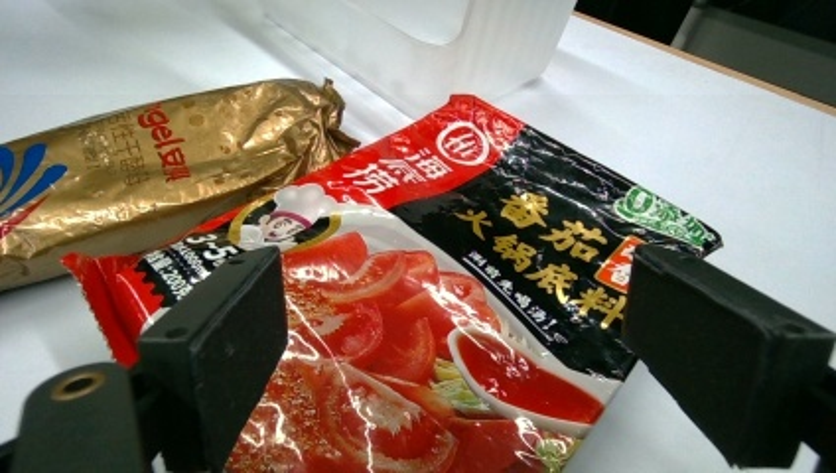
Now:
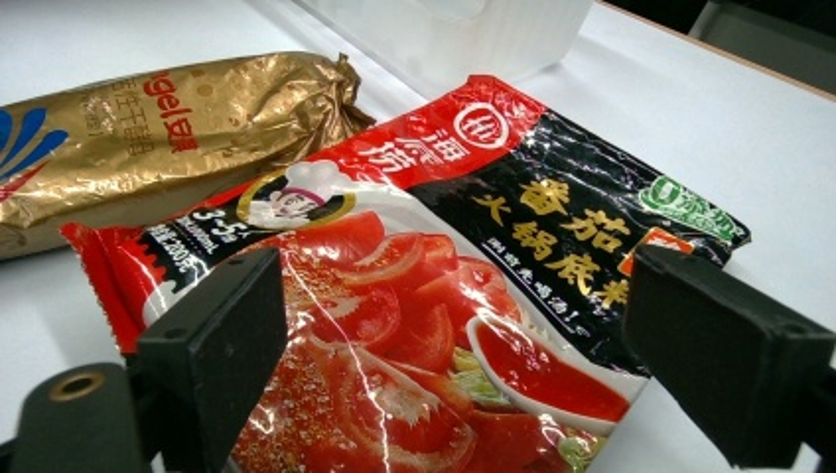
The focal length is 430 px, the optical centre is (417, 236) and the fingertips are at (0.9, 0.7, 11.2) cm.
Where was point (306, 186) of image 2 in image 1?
[294, 209]
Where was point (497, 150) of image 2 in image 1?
[479, 166]
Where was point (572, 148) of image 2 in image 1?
[550, 162]
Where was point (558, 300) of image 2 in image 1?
[538, 309]
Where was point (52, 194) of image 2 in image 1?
[53, 225]
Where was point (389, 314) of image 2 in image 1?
[373, 329]
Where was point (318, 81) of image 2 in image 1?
[304, 107]
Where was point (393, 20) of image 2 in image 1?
[376, 45]
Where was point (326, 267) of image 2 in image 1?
[312, 287]
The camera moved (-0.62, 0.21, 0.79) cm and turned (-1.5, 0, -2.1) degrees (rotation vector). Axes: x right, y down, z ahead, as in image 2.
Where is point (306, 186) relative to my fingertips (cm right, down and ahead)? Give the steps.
In image 1: (294, 209)
Lens distortion: small
Without the rotation = (294, 209) rotated by (1.5, 0, 2.1) degrees = (295, 193)
Parallax in x = 295 - 306 = -11 px
Pixels from centre = 295 - 417 = -122 px
Depth = (focal length · move right - pixels from centre · move ahead) / parallax = (430 · (-0.62) - (-122) · 0.79) / (-11) = (-266.6 - (-96.38)) / (-11) = -170.22 / (-11) = 15.5 cm
Right of the camera = (x - centre x) · depth / focal length = (306 - 417) · 15.5 / 430 = -4.0 cm
Down from the camera = (y - centre y) · depth / focal length = (186 - 236) · 15.5 / 430 = -1.8 cm
Offset = (right, down, depth) - fingertips = (-4.0, -1.8, 15.5) - (0.9, 0.7, 11.2) = (-4.9, -2.5, 4.3) cm
Between the fingers? no
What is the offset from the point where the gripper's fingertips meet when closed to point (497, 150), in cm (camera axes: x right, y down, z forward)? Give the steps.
In image 1: (479, 166)
Lens distortion: small
Without the rotation = (479, 166) rotated by (1.5, 0, 2.1) degrees = (482, 157)
Parallax in x = 482 - 497 = -15 px
Pixels from centre = 482 - 417 = 65 px
Depth = (focal length · move right - pixels from centre · move ahead) / parallax = (430 · (-0.62) - 65 · 0.79) / (-15) = (-266.6 - 51.35) / (-15) = -317.95 / (-15) = 21.2 cm
Right of the camera = (x - centre x) · depth / focal length = (497 - 417) · 21.2 / 430 = 3.9 cm
Down from the camera = (y - centre y) · depth / focal length = (150 - 236) · 21.2 / 430 = -4.2 cm
Offset = (right, down, depth) - fingertips = (3.9, -4.2, 21.2) - (0.9, 0.7, 11.2) = (3.0, -4.9, 10.0) cm
Between the fingers? no
